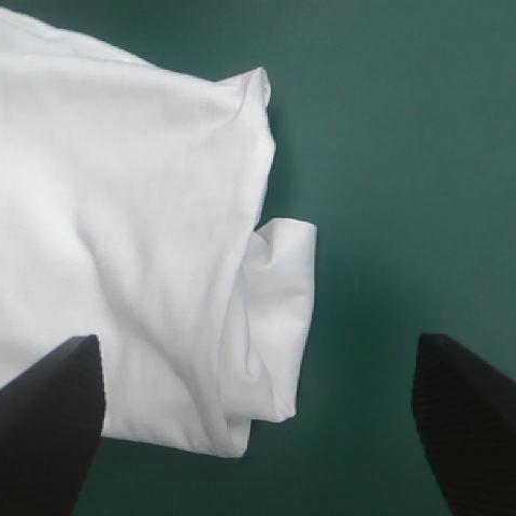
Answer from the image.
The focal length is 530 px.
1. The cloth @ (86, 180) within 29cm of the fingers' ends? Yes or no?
Yes
